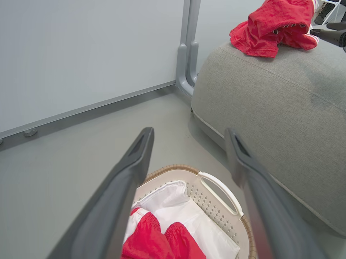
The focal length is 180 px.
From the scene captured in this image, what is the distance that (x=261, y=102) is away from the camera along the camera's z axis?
14.67 inches

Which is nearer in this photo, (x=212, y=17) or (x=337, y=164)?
(x=337, y=164)

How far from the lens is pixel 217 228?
0.37m

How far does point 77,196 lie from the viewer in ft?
1.53

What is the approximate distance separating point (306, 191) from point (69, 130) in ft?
2.31

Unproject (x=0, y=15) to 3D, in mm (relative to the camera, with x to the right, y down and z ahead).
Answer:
(-359, -236, 353)

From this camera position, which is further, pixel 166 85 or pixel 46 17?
pixel 166 85

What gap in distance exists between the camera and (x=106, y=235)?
58mm

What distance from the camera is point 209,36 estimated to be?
754mm

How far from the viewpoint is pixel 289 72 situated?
1.145 feet

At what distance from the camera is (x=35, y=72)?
18.03 inches

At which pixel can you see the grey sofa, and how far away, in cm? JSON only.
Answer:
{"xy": [314, 119], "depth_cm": 31.2}

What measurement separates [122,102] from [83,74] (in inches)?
9.06

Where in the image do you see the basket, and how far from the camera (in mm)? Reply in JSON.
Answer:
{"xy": [222, 187], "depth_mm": 333}

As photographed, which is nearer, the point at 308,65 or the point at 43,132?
the point at 308,65

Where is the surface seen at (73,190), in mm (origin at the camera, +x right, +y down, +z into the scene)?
(-260, 160, 475)

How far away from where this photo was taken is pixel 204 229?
0.38 m

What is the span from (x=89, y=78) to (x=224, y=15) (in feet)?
2.00

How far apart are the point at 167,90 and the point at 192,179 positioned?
0.54m
